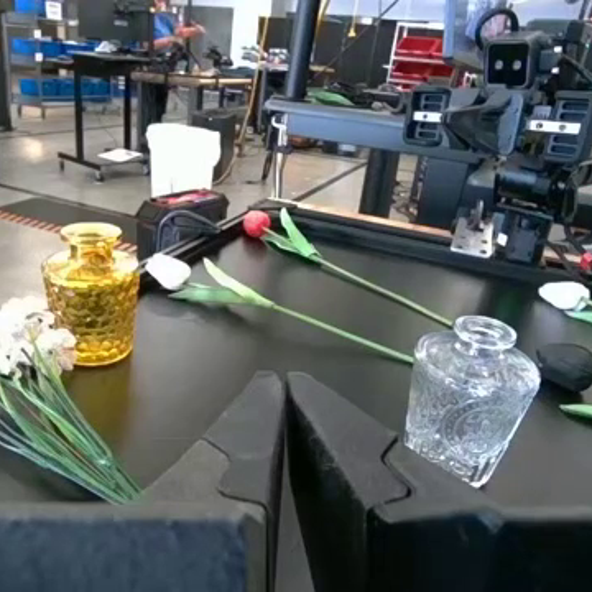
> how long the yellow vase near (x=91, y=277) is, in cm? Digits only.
10.8
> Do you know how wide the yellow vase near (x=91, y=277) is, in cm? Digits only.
6.7
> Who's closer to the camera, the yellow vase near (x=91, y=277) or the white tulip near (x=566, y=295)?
yellow vase
